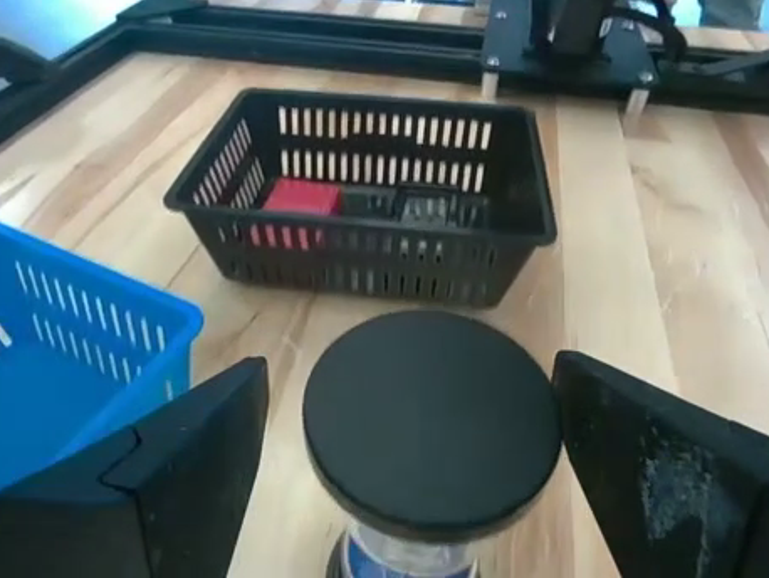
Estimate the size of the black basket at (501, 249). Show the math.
True size: about 15.5 cm
Edge pixels: (179, 175), (553, 212)
Apparent size = sqrt((553 - 179)^2 + (212 - 175)^2) = 376 px
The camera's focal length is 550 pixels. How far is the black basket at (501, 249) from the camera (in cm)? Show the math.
Distance = focal length * true size / apparent size = 550 * 15.5 / 376 = 22.7 cm
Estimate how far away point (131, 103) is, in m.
0.399
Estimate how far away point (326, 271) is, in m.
0.240
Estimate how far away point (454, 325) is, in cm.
11.0
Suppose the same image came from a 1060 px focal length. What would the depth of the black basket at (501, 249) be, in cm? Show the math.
Distance = focal length * true size / apparent size = 1060 * 15.5 / 376 = 43.7 cm
